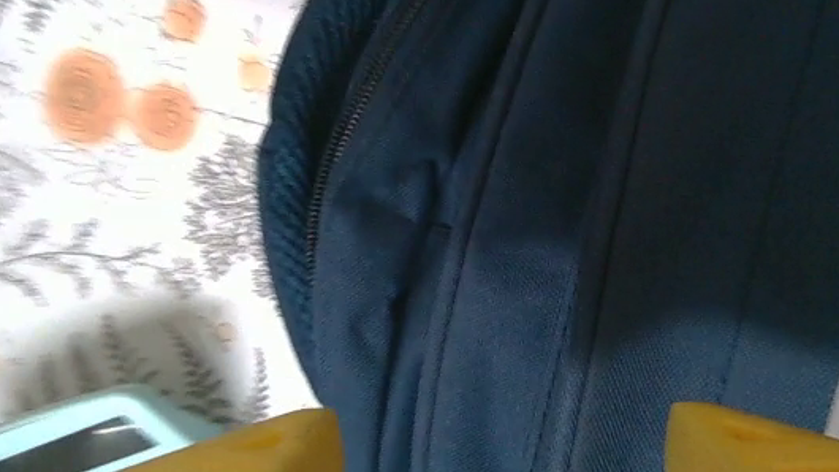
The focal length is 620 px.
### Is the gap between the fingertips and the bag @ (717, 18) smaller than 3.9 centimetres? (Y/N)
N

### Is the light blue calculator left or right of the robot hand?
The answer is left.

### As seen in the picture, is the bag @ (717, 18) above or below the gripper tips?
The bag @ (717, 18) appears above the gripper tips in the picture.

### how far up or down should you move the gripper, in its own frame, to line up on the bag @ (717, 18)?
Go 5.3 centimetres up.

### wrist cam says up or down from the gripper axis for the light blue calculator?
Move down in the image.

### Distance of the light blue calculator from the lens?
The depth is 21.7 centimetres.

